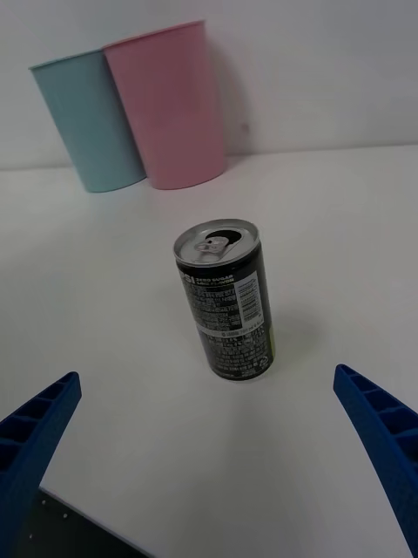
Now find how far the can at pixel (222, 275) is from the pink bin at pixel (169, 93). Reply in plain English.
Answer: ~417 mm
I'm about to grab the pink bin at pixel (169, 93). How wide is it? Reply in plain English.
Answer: roughly 145 mm
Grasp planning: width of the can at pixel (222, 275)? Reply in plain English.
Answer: I'd say 47 mm.
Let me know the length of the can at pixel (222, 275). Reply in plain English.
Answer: close to 111 mm
